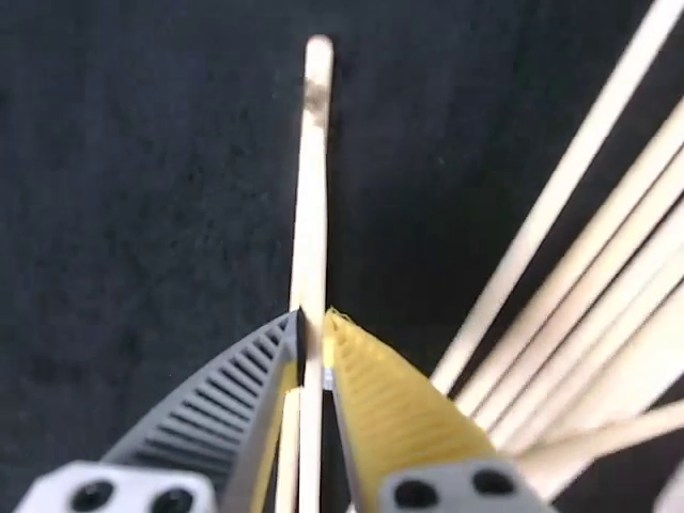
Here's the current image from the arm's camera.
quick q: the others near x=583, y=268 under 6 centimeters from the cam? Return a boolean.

False

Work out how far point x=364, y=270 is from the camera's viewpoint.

~12.0 centimeters.

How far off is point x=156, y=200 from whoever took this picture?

~11.2 centimeters.

